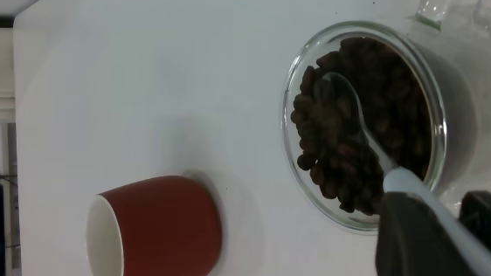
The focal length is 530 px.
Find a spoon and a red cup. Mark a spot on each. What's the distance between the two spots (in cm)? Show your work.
Spoon: at (465, 243), depth: about 12.2 cm
Red cup: at (155, 229), depth: about 39.8 cm
Gap across the image: about 13.0 cm
Depth gap = 39.8 - 12.2 = 27.6 cm
Straight-line distance = sqrt(gap across the image^2 + depth gap^2) = sqrt(13.0^2 + 27.6^2) = 30.5 cm
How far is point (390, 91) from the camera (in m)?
0.214
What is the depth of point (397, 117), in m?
0.215
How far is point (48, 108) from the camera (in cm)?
79.8
